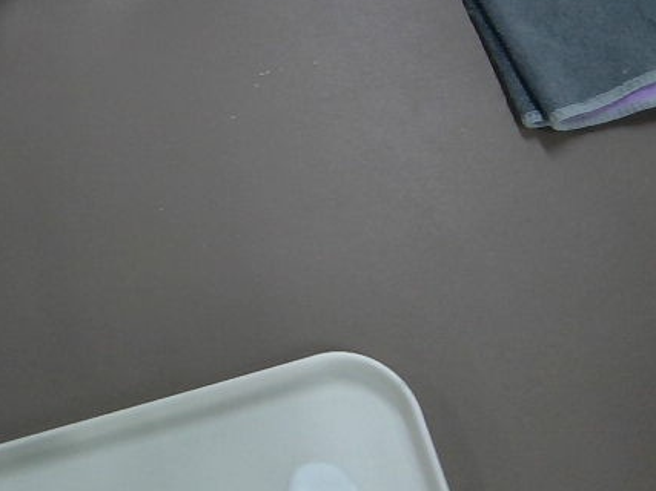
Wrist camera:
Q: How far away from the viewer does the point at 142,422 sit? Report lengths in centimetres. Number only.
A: 30.0
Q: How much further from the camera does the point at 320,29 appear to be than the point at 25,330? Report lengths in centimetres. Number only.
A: 6.3
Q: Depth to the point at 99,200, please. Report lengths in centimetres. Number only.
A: 34.4
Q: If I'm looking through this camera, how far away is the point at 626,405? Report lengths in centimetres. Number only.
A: 31.3
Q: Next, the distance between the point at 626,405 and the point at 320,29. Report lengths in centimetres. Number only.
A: 23.6
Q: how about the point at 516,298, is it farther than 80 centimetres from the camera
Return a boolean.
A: false
